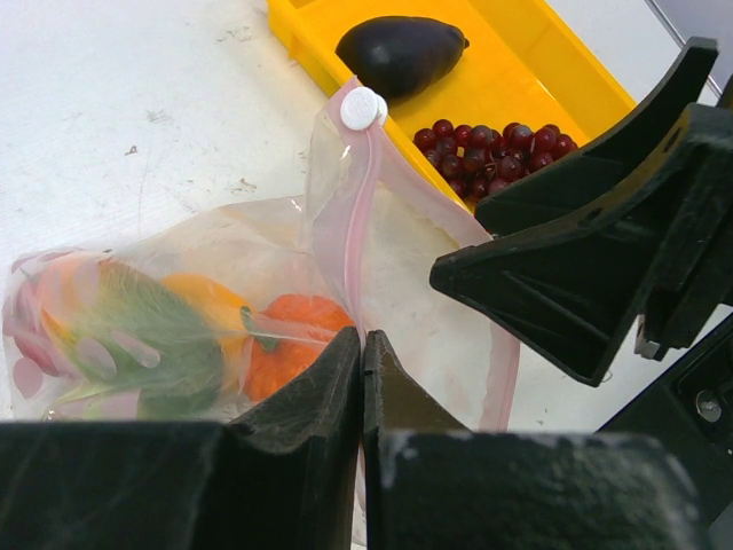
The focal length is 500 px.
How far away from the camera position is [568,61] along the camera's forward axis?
507 millimetres

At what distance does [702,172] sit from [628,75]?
55.3cm

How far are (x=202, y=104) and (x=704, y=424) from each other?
0.562 metres

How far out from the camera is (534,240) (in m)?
0.177

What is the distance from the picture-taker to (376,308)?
16.97 inches

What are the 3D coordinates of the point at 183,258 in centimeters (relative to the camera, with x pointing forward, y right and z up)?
(39.2, -14.3, 1.3)

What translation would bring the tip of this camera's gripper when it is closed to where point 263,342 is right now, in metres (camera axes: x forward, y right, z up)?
(0.142, -0.059, -0.020)

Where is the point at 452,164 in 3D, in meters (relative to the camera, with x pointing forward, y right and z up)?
(0.435, 0.076, 0.097)

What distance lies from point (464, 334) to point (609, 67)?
39.1 centimetres

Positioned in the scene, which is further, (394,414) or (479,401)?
(479,401)

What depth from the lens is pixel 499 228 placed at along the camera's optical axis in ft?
0.827

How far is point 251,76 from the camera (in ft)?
1.537

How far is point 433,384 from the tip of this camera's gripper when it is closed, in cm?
28.9

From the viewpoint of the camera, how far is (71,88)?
16.75 inches

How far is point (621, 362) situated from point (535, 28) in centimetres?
35.4

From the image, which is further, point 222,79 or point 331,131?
point 222,79

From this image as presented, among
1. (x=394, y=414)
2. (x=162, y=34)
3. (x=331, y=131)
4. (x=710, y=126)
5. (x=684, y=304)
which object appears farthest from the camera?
(x=162, y=34)

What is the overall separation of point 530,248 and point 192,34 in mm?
422

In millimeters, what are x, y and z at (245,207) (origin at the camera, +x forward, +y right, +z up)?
(427, -103, 57)

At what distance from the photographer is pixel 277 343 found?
288mm

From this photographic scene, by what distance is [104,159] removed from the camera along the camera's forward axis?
41.4cm

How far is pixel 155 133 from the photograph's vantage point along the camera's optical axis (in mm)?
431

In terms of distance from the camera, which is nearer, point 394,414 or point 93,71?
point 394,414

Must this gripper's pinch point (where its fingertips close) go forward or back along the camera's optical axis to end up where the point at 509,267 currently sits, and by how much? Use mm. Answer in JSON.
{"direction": "forward", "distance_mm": 39}

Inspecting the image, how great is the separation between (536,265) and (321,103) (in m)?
0.353

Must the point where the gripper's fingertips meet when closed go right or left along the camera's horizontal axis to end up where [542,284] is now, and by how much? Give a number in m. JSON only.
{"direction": "right", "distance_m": 0.066}

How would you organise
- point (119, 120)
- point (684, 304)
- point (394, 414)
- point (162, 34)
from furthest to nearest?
1. point (162, 34)
2. point (119, 120)
3. point (684, 304)
4. point (394, 414)
